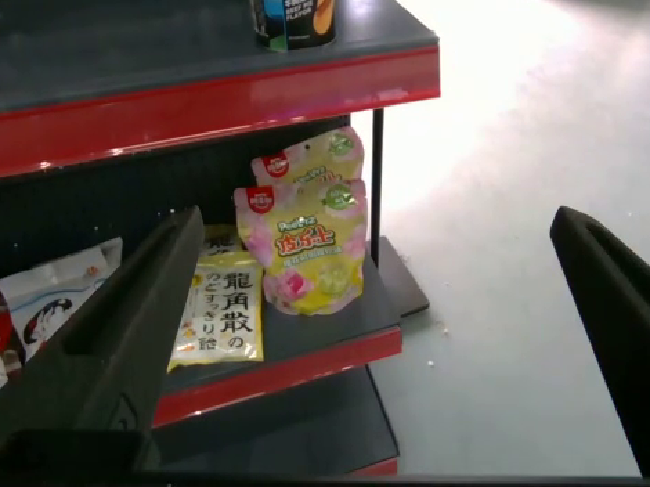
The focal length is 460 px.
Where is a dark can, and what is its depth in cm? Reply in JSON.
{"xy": [293, 11], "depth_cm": 33.3}
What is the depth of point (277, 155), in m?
0.65
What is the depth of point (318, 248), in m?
0.63
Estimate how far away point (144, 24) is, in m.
0.41
